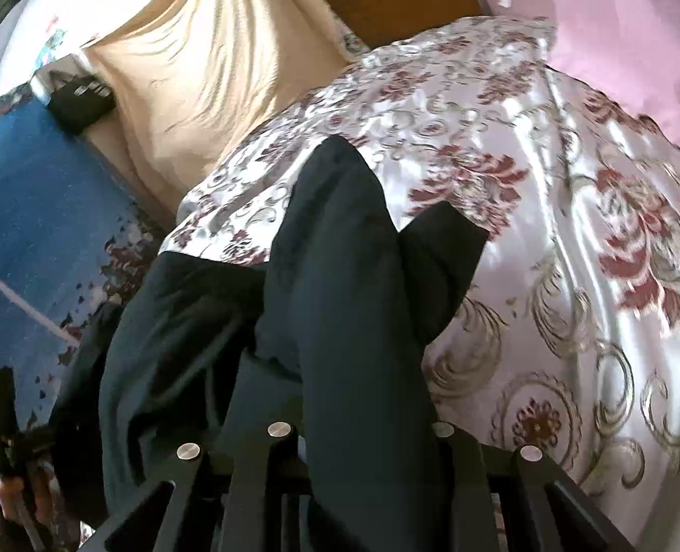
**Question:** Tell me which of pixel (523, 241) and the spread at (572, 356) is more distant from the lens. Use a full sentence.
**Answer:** Comparing how far pixel (523, 241) and the spread at (572, 356) are from the camera, the farther is pixel (523, 241).

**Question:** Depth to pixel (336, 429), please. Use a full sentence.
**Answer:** Looking through the camera, pixel (336, 429) is about 0.073 m away.

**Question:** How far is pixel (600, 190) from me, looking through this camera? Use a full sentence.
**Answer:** From the viewpoint of this photo, pixel (600, 190) is 0.196 m away.

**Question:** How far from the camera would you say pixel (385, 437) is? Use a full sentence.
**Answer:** The scene depth at pixel (385, 437) is 0.067 m.

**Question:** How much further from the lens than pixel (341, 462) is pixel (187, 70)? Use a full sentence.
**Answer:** How much farther pixel (187, 70) is than pixel (341, 462) from the camera: 0.987 m.

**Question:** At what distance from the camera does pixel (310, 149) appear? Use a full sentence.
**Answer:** Looking through the camera, pixel (310, 149) is about 0.633 m away.

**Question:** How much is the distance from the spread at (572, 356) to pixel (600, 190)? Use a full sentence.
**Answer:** The straight-line distance between the spread at (572, 356) and pixel (600, 190) is 0.170 m.

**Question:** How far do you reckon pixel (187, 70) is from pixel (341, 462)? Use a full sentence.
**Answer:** The actual distance between pixel (187, 70) and pixel (341, 462) is close to 1.615 m.

